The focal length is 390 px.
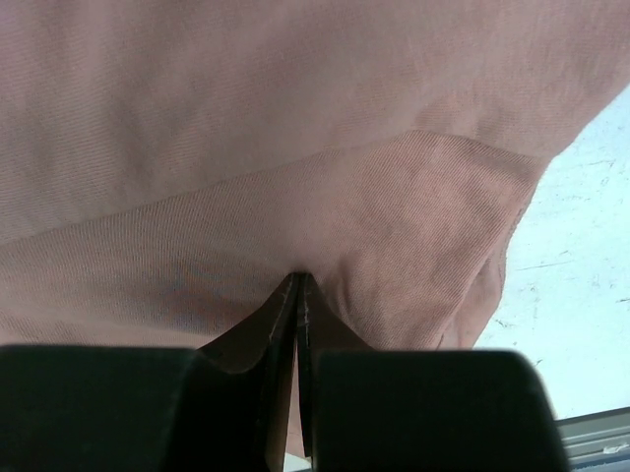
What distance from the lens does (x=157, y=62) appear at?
0.304 ft

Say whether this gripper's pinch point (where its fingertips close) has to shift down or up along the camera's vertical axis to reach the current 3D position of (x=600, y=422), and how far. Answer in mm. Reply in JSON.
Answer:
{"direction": "down", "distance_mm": 123}

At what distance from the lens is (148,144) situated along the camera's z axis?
0.10m

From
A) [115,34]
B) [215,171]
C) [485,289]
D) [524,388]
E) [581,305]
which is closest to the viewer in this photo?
[524,388]

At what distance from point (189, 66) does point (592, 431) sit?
1.247 feet

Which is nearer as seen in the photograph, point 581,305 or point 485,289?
point 485,289

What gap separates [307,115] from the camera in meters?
0.11

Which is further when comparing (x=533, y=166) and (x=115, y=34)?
(x=533, y=166)

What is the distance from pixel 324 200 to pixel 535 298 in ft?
0.41

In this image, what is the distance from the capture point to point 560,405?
26.1 centimetres

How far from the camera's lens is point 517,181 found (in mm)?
126

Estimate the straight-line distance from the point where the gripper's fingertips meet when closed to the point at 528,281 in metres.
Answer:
0.11

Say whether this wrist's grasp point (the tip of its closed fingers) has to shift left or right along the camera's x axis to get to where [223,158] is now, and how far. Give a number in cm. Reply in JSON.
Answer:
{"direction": "left", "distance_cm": 2.0}

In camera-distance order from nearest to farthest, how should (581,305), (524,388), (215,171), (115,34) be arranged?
(524,388) < (115,34) < (215,171) < (581,305)

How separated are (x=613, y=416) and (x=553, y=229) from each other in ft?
0.76

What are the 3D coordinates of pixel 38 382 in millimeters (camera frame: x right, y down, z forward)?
(-23, 12, 32)

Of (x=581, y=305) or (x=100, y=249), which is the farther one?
(x=581, y=305)

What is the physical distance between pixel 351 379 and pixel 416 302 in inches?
4.72

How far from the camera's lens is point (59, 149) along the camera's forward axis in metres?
0.10

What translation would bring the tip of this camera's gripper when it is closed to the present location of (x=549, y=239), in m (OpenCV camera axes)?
(0.103, -0.018, 0.009)

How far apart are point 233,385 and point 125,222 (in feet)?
0.29

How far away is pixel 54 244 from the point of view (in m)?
0.12

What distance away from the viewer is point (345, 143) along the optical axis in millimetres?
115

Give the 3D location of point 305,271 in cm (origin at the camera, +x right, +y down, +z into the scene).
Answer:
(-0.4, 1.1, 14.0)

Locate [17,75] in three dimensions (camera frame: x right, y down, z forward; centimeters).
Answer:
(-6.9, -3.9, 8.8)

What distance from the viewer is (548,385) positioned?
9.48 inches

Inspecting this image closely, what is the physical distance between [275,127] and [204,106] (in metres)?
0.02
